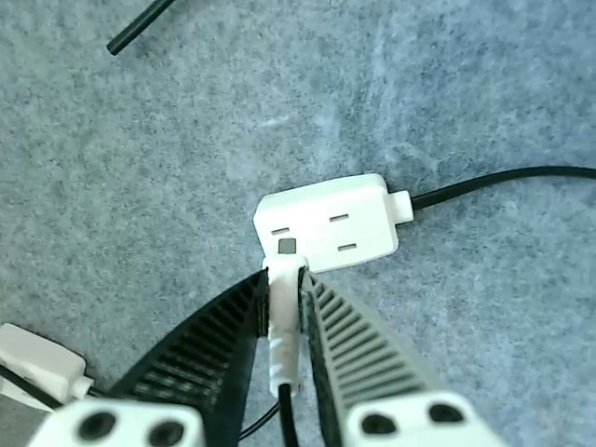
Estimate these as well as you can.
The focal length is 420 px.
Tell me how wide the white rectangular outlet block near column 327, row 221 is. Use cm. 3.3 centimeters
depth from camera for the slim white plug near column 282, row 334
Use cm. 13.0 centimeters
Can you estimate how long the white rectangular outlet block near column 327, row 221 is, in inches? 2.2 inches
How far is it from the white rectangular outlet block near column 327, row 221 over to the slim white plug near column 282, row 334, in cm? 4.3 centimeters
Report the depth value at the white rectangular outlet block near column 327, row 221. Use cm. 15.0 centimeters
